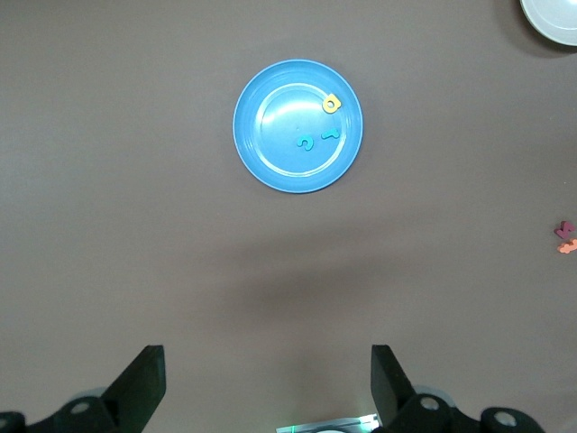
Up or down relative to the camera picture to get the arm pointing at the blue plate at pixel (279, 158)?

up

